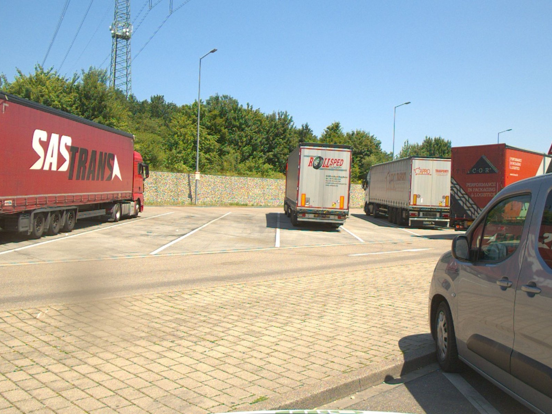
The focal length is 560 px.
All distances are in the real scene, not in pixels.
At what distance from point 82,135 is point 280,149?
128 ft

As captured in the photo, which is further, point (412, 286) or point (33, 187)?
point (33, 187)

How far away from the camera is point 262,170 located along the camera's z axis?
57960mm

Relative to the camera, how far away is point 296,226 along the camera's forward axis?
2929 centimetres

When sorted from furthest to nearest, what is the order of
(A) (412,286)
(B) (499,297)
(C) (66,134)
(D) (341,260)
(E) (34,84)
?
(E) (34,84), (C) (66,134), (D) (341,260), (A) (412,286), (B) (499,297)

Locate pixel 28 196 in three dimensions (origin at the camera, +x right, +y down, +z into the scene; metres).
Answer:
(-7.46, -0.31, 17.01)

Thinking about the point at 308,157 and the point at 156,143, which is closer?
the point at 308,157

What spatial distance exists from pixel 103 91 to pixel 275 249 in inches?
1267

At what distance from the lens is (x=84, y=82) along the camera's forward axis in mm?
44465

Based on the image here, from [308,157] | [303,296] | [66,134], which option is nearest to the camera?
[303,296]

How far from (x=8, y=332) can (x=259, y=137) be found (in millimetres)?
53031

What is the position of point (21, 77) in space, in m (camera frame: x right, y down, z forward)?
(-19.92, -9.70, 44.14)

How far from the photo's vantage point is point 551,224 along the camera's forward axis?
355 cm

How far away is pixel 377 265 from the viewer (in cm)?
1340

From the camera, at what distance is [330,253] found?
54.3ft

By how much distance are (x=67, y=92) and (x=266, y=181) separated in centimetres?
1989

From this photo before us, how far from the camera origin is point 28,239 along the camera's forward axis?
17.6m

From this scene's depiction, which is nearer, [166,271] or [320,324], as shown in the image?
[320,324]

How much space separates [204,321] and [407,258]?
32.2 ft

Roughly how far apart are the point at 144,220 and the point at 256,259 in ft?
48.3

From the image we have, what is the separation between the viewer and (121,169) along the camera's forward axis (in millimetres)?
26207

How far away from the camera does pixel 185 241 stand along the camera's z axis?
19.2 metres

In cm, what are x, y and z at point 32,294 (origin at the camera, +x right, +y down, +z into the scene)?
(-369, 127, 856)
